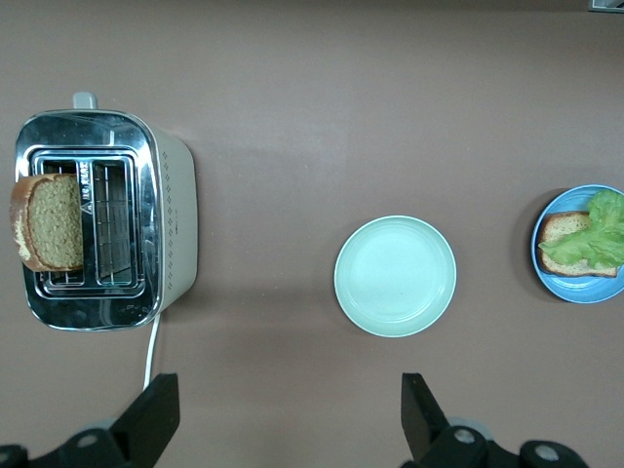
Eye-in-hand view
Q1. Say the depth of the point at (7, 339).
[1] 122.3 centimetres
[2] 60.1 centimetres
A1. 2

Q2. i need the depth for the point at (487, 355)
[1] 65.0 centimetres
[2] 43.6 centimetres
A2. 1

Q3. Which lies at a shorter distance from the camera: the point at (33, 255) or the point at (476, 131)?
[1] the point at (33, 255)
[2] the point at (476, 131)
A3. 1

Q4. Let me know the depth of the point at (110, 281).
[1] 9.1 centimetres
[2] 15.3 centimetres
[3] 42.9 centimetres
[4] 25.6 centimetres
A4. 3

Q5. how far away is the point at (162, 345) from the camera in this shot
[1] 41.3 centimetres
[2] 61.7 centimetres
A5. 2

